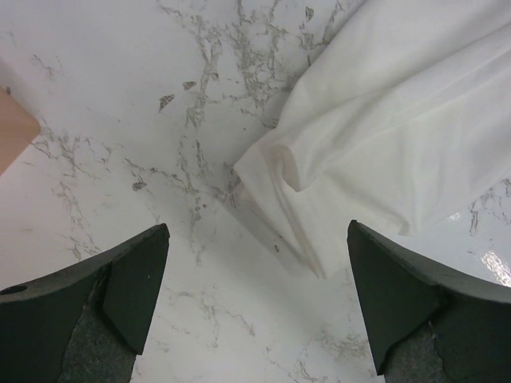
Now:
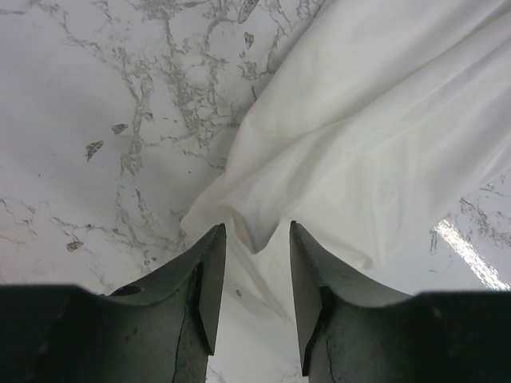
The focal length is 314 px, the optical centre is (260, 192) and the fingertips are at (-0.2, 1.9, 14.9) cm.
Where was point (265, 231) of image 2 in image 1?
[310, 172]
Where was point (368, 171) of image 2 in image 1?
[411, 138]
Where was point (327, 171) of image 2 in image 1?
[372, 130]
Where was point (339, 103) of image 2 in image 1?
[388, 72]
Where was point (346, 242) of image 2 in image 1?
[385, 202]
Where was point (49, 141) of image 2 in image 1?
[130, 92]
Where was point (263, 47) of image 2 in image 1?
[321, 21]
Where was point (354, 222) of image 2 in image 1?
[394, 185]
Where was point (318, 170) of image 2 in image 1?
[364, 126]
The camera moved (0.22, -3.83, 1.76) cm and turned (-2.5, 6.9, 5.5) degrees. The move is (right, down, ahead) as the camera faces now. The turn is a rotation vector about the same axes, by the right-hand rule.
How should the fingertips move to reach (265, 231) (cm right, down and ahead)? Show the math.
Same point in image 1: (310, 172)
Lens distortion: small
Corrected for the turn = (310, 172) rotated by (2.5, -6.9, -5.5) degrees = (269, 156)
Disparity in y = 156 − 231 = -75 px
Pixels from centre = 156 − 192 = -36 px
Depth = (focal length × move down − pixels from centre × move ahead) ÷ disparity = (314 × (-3.83) − (-36) × 1.76) ÷ (-75) = (-1202.62 − (-63.36)) ÷ (-75) = -1139.26 ÷ (-75) = 15.2 cm
Right of the camera = (x − centre x) × depth ÷ focal length = (265 − 260) × 15.2 ÷ 314 = 0.2 cm
Down from the camera = (y − centre y) × depth ÷ focal length = (231 − 192) × 15.2 ÷ 314 = 1.9 cm
Offset = (right, down, depth) − fingertips = (0.2, 1.9, 15.2) − (-0.2, 1.9, 14.9) = (0.4, 0.0, 0.3) cm
If I closed now, would that point be between the fingertips? yes
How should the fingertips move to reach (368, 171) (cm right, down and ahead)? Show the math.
Same point in image 1: (411, 138)
Lens distortion: small
Corrected for the turn = (411, 138) rotated by (2.5, -6.9, -5.5) degrees = (362, 115)
Disparity in y = 115 − 171 = -56 px
Pixels from centre = 115 − 192 = -77 px
Depth = (focal length × move down − pixels from centre × move ahead) ÷ disparity = (314 × (-3.83) − (-77) × 1.76) ÷ (-56) = (-1202.62 − (-135.52)) ÷ (-56) = -1067.1 ÷ (-56) = 19.1 cm
Right of the camera = (x − centre x) × depth ÷ focal length = (368 − 260) × 19.1 ÷ 314 = 6.6 cm
Down from the camera = (y − centre y) × depth ÷ focal length = (171 − 192) × 19.1 ÷ 314 = -1.3 cm
Offset = (right, down, depth) − fingertips = (6.6, -1.3, 19.1) − (-0.2, 1.9, 14.9) = (6.8, -3.2, 4.2) cm
If I closed now, would that point be between the fingertips? no
